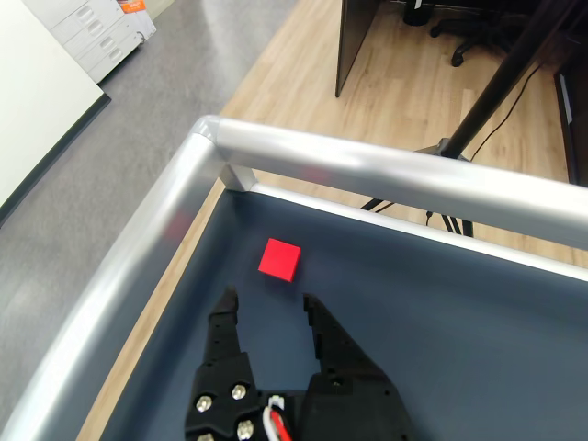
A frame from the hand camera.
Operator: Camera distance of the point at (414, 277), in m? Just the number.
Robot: 0.16
